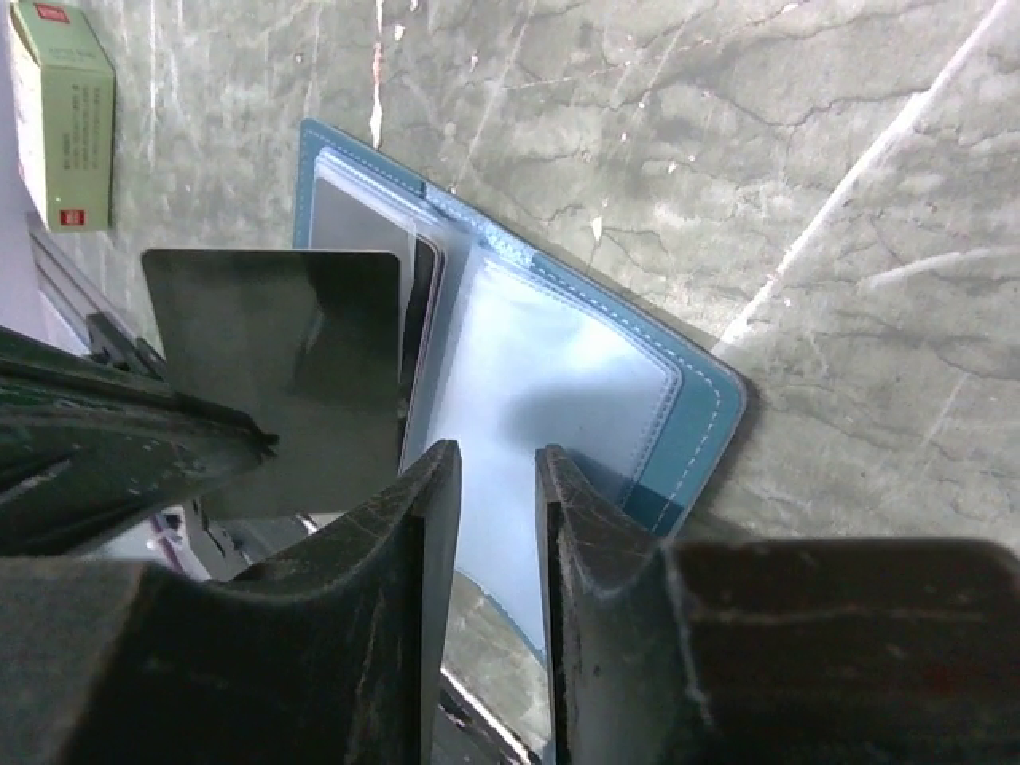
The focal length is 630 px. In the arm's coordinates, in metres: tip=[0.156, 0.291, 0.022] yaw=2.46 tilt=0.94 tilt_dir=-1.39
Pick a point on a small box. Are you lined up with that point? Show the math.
Small box: pixel (61, 72)
Where the gripper would land if lowered straight down: (532, 439)
Error right in the picture: about -0.303 m
Error up in the picture: about 0.107 m
Picture right, in the arm's axes = (cos(yaw), sin(yaw)) = (cos(2.46), sin(2.46)) = (-0.777, 0.630)
Picture up, in the arm's axes = (-sin(yaw), cos(yaw)) = (-0.630, -0.777)
Move = error right * picture right + error up * picture up = -0.303 * (-0.777, 0.630) + 0.107 * (-0.630, -0.777) = (0.168, -0.274) m
Target = tip + move = (0.156, 0.291) + (0.168, -0.274) = (0.324, 0.017) m
Length of the move = sqrt(0.168^2 + (-0.274)^2) = 0.321 m
Lined up (within 0.02 m)? 0.321 >= 0.02, so no
